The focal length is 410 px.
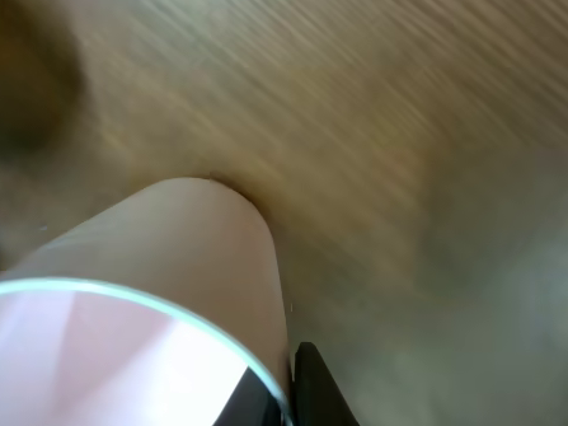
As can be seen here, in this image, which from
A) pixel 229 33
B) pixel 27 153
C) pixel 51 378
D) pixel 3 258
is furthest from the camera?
pixel 3 258

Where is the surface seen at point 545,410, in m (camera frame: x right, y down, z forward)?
(0.115, 0.087, 0.177)

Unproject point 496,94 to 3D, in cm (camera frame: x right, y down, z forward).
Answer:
(6.7, -3.7, 12.8)

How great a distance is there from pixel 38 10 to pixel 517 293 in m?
0.196

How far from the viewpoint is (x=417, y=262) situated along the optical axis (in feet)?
0.509

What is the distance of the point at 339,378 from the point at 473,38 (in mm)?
143

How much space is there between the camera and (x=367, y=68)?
0.426ft

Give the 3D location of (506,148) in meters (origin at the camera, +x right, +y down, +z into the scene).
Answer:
(0.073, -0.021, 0.134)

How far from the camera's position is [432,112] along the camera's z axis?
0.133 meters

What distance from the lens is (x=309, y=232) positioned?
0.509ft

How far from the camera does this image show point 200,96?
0.140 m

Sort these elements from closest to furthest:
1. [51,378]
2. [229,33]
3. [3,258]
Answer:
[51,378], [229,33], [3,258]

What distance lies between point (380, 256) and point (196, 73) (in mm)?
93

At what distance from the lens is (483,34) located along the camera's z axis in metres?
0.122

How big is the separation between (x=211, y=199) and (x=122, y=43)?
2.35 inches

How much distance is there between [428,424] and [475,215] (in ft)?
0.348

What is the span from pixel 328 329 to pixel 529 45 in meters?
0.124

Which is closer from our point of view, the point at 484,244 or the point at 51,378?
the point at 51,378

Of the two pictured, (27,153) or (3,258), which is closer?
(27,153)

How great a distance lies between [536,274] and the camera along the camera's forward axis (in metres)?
0.151

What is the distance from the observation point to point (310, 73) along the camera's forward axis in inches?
5.21

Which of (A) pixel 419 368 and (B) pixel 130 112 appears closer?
(B) pixel 130 112

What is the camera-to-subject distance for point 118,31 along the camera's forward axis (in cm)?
13.4
